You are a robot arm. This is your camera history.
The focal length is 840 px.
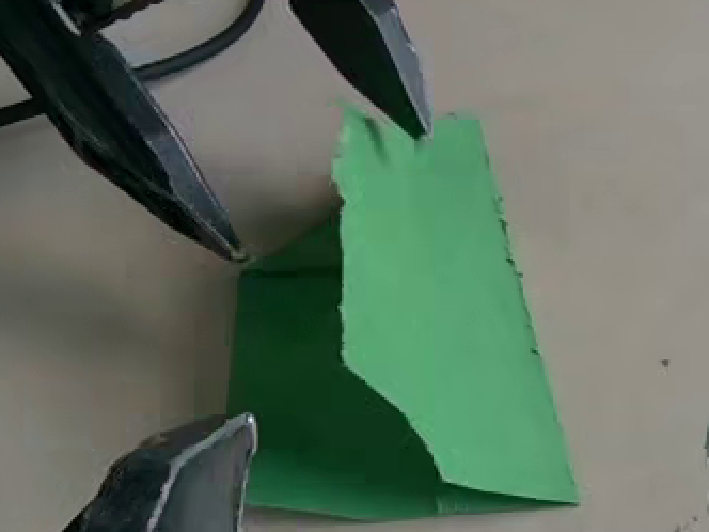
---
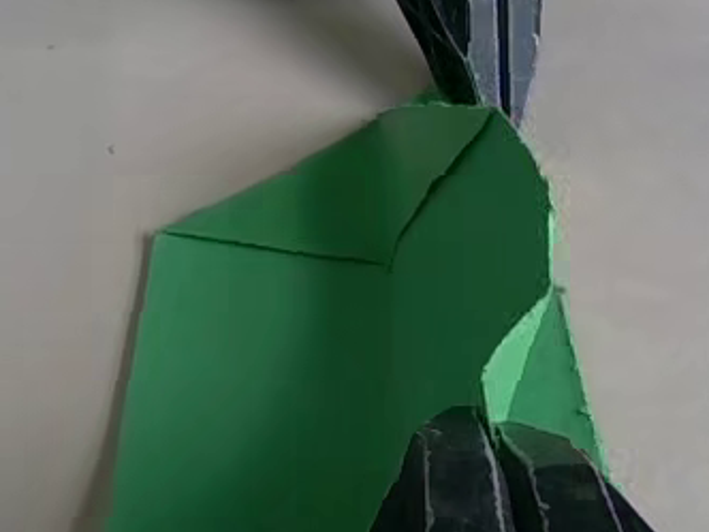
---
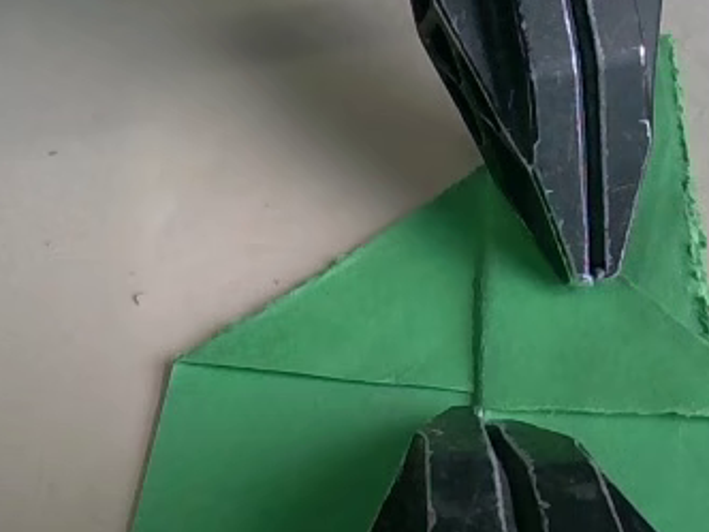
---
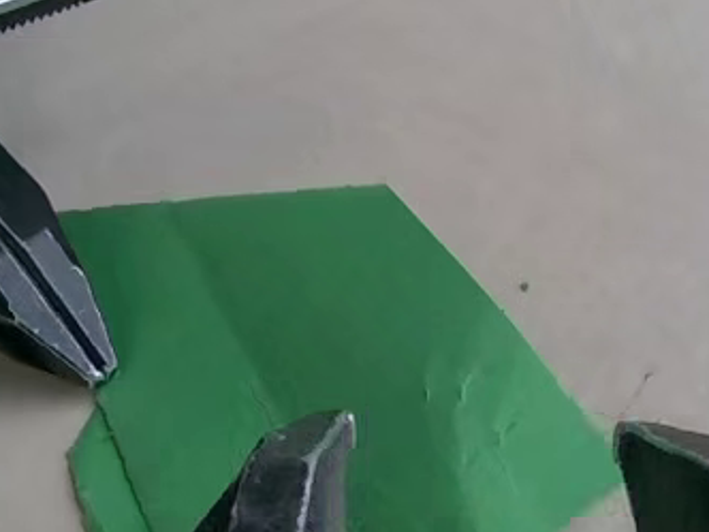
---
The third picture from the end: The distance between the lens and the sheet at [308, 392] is 5.3in.
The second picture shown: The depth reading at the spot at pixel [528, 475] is 3.0in.
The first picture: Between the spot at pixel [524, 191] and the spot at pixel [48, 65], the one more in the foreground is the spot at pixel [48, 65].
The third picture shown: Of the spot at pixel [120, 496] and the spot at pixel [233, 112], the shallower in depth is the spot at pixel [120, 496].
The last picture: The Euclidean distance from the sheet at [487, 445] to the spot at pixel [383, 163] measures 3.3in.
